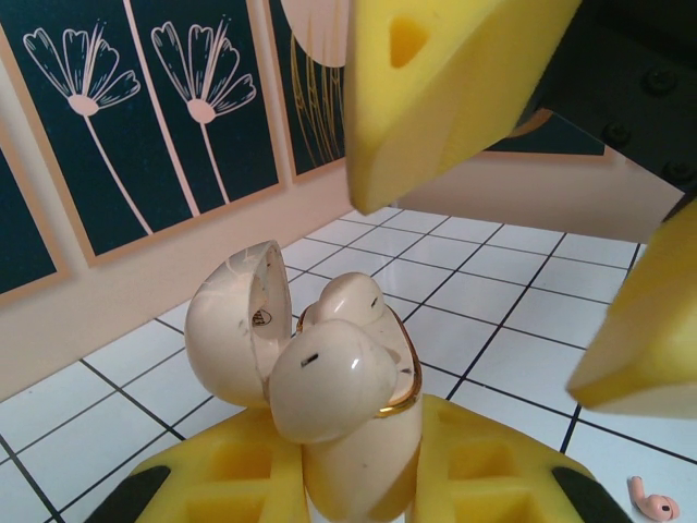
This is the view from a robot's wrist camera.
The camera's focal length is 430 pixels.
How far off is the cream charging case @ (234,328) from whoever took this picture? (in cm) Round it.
~8 centimetres
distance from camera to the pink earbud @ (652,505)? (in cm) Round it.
~28 centimetres
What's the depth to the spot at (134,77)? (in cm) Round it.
~51 centimetres
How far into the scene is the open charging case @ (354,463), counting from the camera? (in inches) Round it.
~3 inches
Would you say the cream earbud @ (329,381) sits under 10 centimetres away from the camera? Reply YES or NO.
YES
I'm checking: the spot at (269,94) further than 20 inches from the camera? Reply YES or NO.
YES
